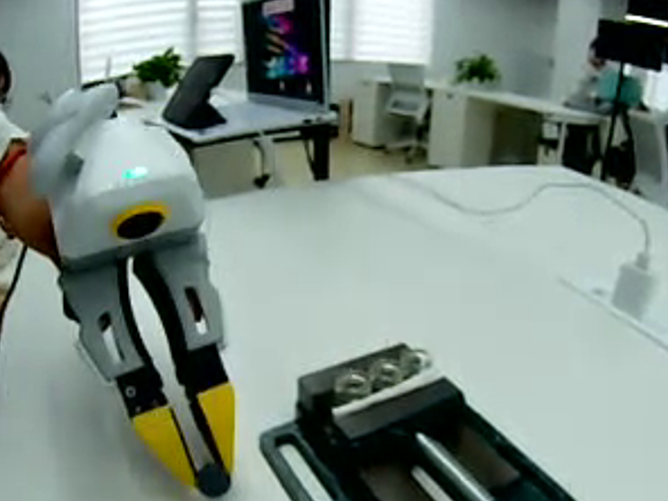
How far off is the spot at pixel <113, 75> from the spot at pixel <438, 407>? Use centimetres.
451.4 centimeters

How far off is the spot at pixel <269, 461> from the spot at pixel <7, 242>? Use centimetres.
77.7 centimeters

How far off is the spot at pixel <247, 132> from the spot at pixel <201, 240>? Use centimetres.
52.7 centimeters

How much farther than the spot at pixel <7, 242> is the spot at pixel <113, 75> from the camera? Use centimetres.
311.8 centimeters

From this vantage point, how far off is the spot at pixel <134, 12>? Use centimetres.
374.6 centimeters

